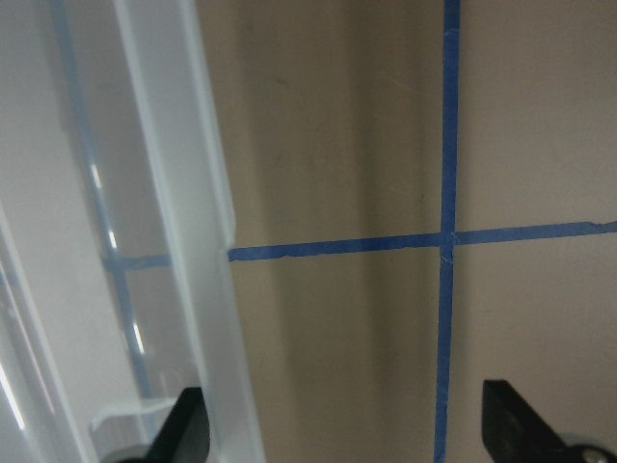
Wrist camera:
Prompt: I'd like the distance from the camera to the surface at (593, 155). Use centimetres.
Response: Relative to the camera, the surface at (593, 155) sits at a depth of 30.4 cm.

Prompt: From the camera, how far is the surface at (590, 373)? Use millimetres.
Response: The surface at (590, 373) has a depth from the camera of 360 mm.

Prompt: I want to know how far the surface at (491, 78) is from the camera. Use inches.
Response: The camera is separated from the surface at (491, 78) by 11.3 in.

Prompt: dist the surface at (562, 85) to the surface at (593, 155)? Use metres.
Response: The distance separating the surface at (562, 85) and the surface at (593, 155) is roughly 0.054 m.

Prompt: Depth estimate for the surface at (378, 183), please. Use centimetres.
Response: From the lens, the surface at (378, 183) is about 30.5 cm away.

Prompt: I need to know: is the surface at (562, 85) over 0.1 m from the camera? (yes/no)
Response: Yes

